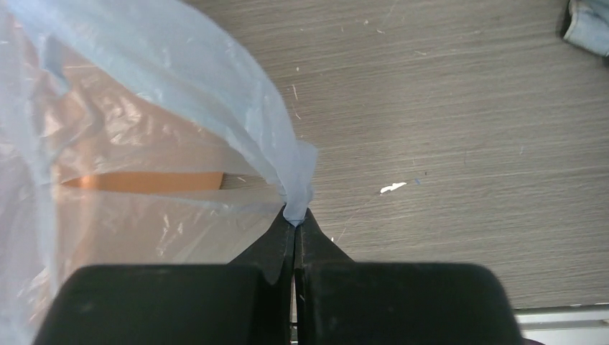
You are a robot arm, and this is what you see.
- How far from the camera would you say pixel x=169, y=157 is?
- 35.7 cm
- how far away is pixel x=276, y=19 from the camera in this shot
- 33.6 cm
- Compute the depth of pixel x=218, y=244 in camera coordinates.
- 36.6 cm
- What distance is pixel x=535, y=30 from the camera at?
- 31.8 cm
- How far does pixel x=169, y=157 sit from pixel x=521, y=77?
- 39.3 cm
- Find the real distance, not the image one, between pixel x=535, y=30 and pixel x=276, y=19.
- 27.0 cm
- Check: pixel x=310, y=71 nearer than 15 cm to camera?
- nope
- So how far away from us is pixel x=521, y=77 in this picture?
- 32.3 cm
